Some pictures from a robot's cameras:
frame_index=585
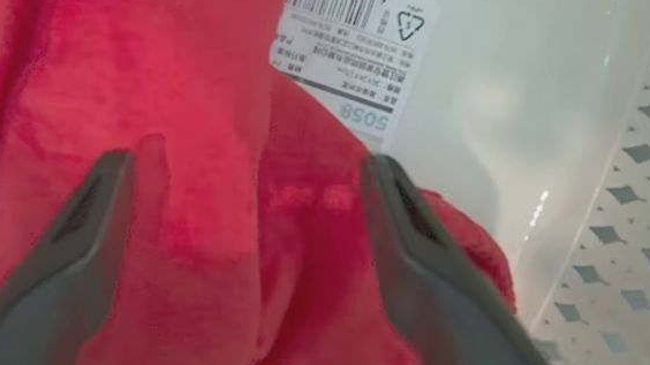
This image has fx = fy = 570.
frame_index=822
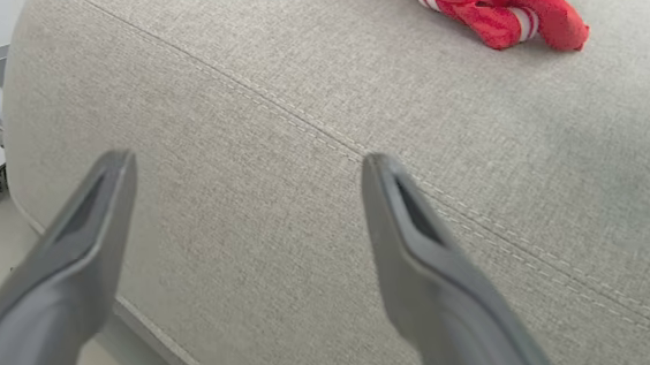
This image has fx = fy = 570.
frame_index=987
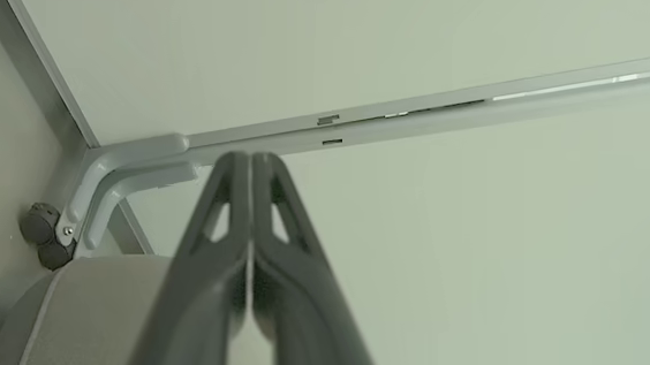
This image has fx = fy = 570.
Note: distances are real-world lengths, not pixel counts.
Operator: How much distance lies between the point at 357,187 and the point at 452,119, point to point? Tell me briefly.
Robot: That's roughly 20.8 cm.
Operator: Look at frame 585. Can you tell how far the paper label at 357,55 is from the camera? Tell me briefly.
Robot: Its depth is about 18.9 cm.
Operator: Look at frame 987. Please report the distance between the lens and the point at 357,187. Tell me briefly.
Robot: Maybe 105.1 cm.
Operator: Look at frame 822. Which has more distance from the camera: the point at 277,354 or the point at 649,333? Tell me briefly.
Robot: The point at 277,354 is the more distant one.
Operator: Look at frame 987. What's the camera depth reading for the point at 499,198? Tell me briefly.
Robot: Looks like 108.5 cm.
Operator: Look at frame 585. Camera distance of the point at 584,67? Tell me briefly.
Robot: 20.0 cm.
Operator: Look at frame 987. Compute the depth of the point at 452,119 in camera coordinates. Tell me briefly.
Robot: Close to 95.1 cm.
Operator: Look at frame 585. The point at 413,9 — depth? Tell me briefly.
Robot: About 18.9 cm.
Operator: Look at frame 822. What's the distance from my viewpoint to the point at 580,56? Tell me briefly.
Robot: Around 39.0 cm.
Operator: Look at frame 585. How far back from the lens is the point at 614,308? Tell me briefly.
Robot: 19.8 cm from the camera.
